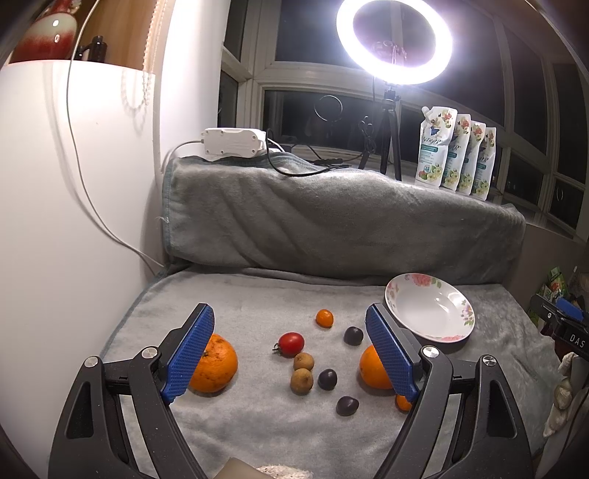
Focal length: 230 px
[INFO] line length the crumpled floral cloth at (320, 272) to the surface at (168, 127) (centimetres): No crumpled floral cloth in this image
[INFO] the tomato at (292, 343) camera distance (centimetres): 27
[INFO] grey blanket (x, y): (258, 302)
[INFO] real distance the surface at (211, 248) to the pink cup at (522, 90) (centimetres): Not found
